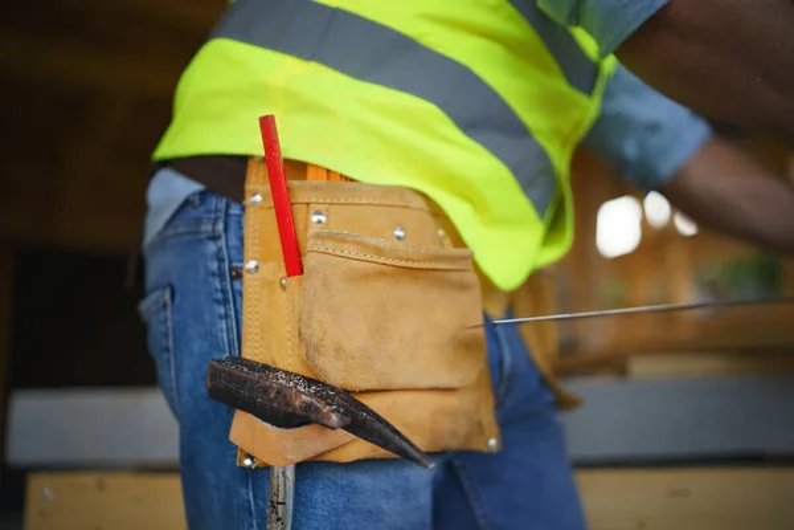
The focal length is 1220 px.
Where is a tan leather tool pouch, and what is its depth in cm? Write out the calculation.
Location: (365, 321)
Opposite edges: (262, 164), (437, 448)
Size in pixels = sqrt((437 - 262)^2 + (448 - 164)^2) = 334 px
Physical size ≈ 26.3 cm
Depth = focal length * physical size / size in pixels = 1220 * 26.3 / 334 = 96.1 cm
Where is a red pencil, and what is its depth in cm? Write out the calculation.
Location: (281, 196)
Opposite edges: (265, 115), (295, 274)
Size in pixels = sqrt((295 - 265)^2 + (274 - 115)^2) = 162 px
Physical size ≈ 12.6 cm
Depth = focal length * physical size / size in pixels = 1220 * 12.6 / 162 = 94.9 cm
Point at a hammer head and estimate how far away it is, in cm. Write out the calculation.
Location: (302, 404)
Opposite edges: (207, 372), (432, 460)
Size in pixels = sqrt((432 - 207)^2 + (460 - 372)^2) = 242 px
Physical size ≈ 18.0 cm
Depth = focal length * physical size / size in pixels = 1220 * 18.0 / 242 = 90.7 cm
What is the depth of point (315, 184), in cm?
96.7
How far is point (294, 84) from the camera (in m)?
0.98
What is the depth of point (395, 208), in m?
0.99
